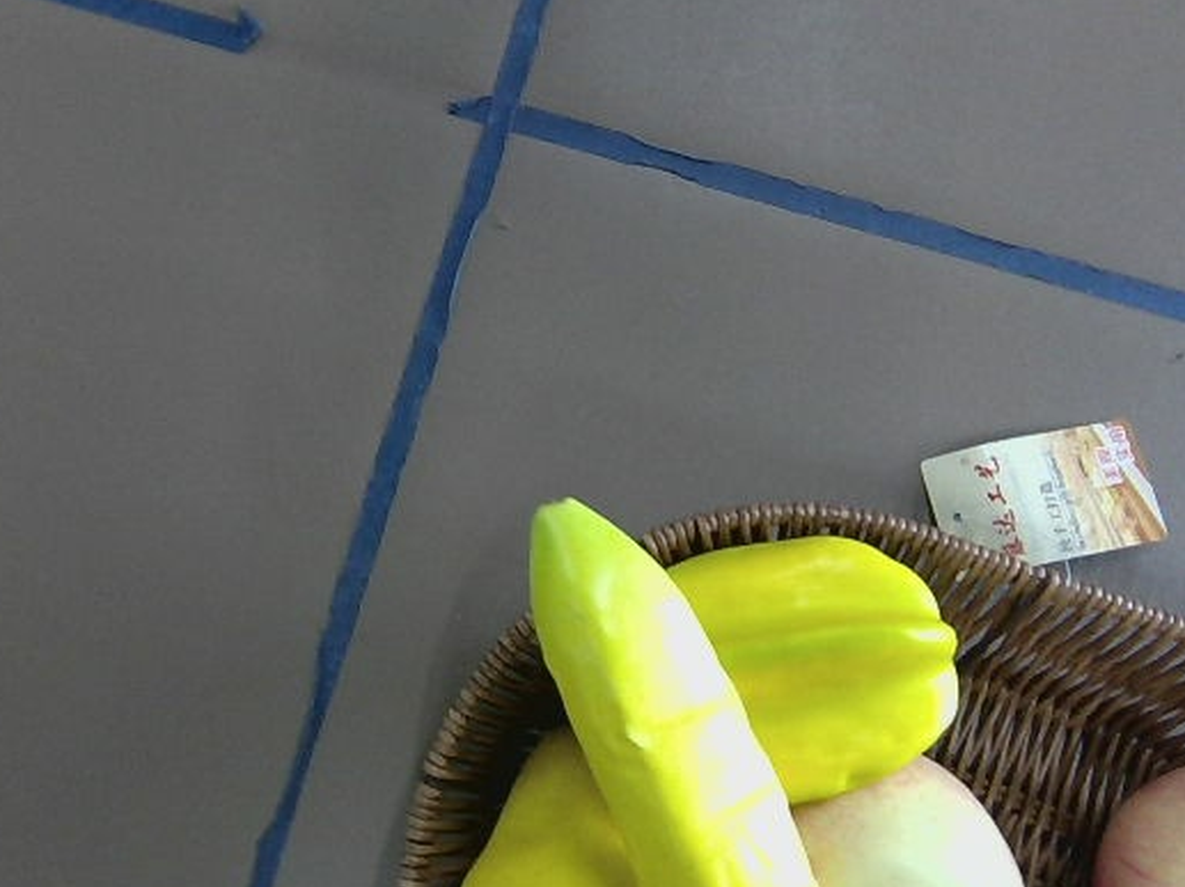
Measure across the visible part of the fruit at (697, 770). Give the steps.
True size ≈ 3.9 cm
Endpoints: (607, 803), (762, 747)
Size in pixels = √((762 − 607)² + (803 − 747)²) = 165 px
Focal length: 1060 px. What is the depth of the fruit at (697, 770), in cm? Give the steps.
Distance = focal length × true size ÷ size in pixels = 1060 × 3.9 ÷ 165 = 25.1 cm
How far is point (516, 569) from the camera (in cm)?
35.4
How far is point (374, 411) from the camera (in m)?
0.357
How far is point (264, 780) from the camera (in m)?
0.351
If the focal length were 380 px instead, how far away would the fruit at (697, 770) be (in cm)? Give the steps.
Distance = focal length × true size ÷ size in pixels = 380 × 3.9 ÷ 165 = 9.0 cm
